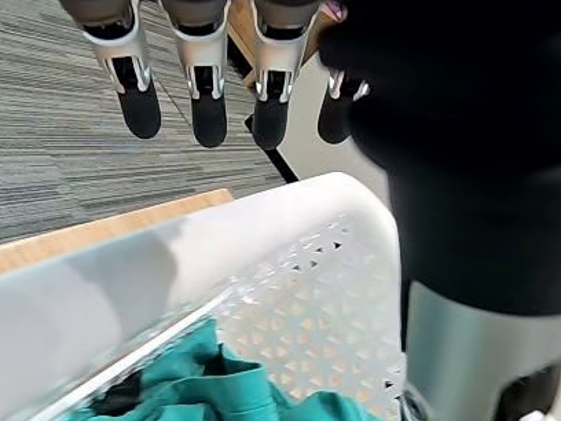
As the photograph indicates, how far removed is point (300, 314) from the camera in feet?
0.827

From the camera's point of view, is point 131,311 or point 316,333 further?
point 316,333

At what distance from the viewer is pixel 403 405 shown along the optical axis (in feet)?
0.312

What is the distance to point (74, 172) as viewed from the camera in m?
0.871

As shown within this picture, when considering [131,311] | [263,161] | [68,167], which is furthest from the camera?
[263,161]

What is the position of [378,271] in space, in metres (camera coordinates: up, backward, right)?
(-0.035, -0.238, 0.054)

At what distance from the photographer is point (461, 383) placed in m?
0.076

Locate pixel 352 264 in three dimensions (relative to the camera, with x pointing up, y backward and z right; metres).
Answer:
(-0.031, -0.243, 0.041)

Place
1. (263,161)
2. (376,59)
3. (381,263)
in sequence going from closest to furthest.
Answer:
1. (376,59)
2. (381,263)
3. (263,161)

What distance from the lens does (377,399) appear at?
23.1 centimetres

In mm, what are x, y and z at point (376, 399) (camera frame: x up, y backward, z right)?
(-104, -231, 52)

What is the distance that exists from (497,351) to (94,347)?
87 millimetres

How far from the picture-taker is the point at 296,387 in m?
0.246

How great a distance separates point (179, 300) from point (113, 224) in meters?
0.157

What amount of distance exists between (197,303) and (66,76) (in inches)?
43.09

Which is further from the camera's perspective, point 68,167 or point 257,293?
point 68,167

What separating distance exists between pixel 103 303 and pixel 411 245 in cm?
7.9

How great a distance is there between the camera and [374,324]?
23.6 centimetres

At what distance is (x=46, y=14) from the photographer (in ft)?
3.792

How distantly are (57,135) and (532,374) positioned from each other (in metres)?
0.992

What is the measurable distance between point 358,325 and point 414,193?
0.192m

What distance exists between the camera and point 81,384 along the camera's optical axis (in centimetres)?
10.8

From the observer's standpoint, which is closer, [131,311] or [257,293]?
[131,311]
